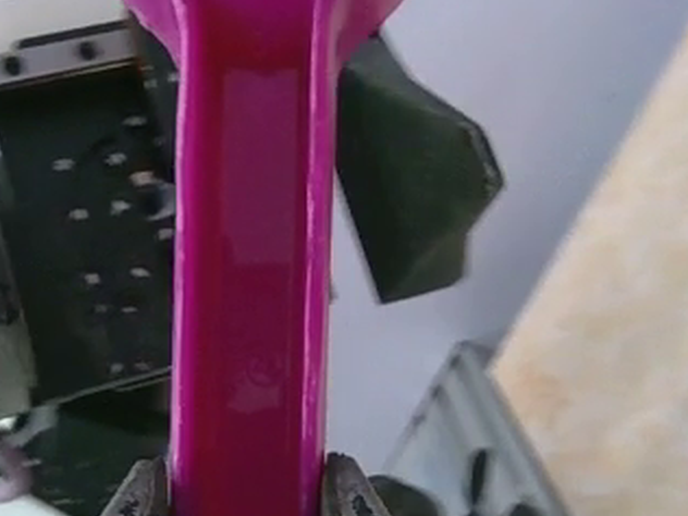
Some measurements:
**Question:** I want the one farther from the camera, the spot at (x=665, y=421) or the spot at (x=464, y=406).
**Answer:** The spot at (x=464, y=406)

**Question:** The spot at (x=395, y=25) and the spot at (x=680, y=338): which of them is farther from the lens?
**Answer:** The spot at (x=395, y=25)

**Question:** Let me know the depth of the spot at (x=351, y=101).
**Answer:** 8.6 in

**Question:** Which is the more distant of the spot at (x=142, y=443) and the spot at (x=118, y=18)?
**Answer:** The spot at (x=142, y=443)

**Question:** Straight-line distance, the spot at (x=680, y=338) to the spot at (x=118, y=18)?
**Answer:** 14.0 in

